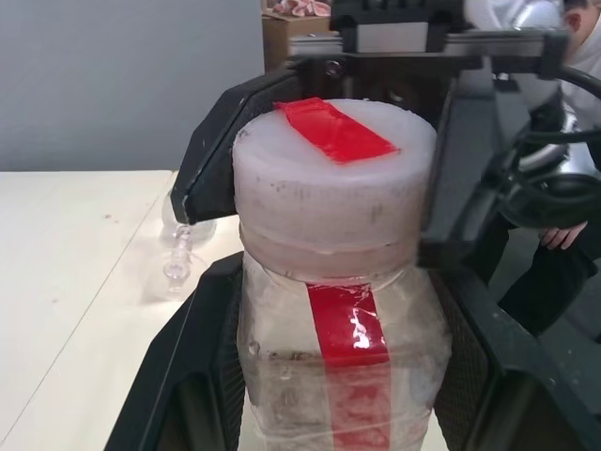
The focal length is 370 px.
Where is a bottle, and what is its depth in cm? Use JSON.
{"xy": [345, 337], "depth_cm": 6.4}
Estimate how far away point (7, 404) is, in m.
0.283
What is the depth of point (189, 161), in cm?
7.4
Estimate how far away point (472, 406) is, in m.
0.062
